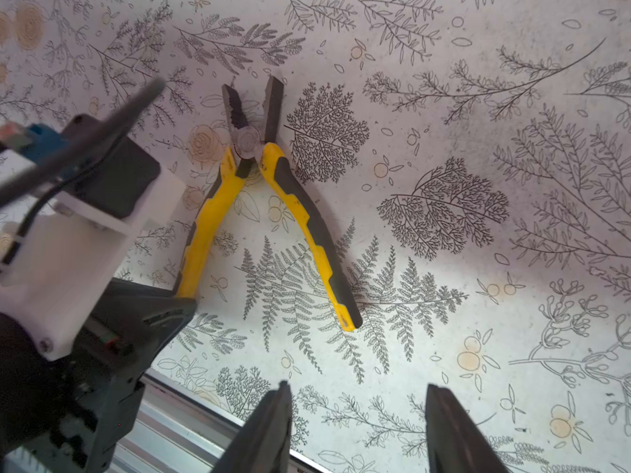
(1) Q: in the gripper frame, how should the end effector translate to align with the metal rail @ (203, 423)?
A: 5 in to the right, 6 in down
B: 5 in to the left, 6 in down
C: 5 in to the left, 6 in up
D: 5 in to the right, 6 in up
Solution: B
